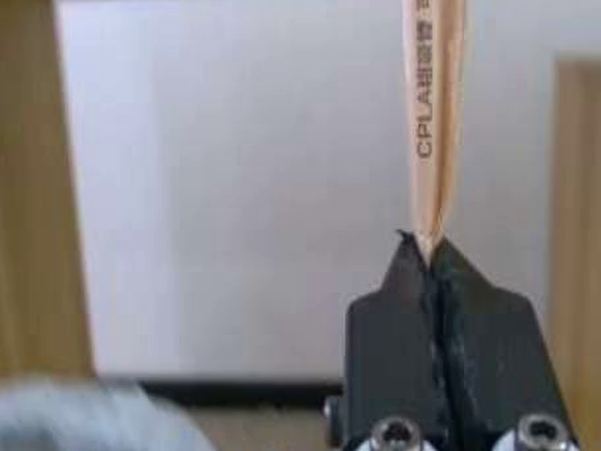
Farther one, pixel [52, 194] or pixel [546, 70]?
pixel [546, 70]

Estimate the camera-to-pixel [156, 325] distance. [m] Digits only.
1.179

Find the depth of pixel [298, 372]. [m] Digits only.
1.156

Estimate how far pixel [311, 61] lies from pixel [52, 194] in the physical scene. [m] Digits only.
0.421

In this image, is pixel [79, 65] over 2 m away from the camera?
no

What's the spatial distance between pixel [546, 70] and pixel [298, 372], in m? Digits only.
0.573

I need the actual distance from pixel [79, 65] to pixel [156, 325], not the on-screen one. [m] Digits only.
0.352

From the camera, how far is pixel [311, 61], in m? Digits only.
1.052

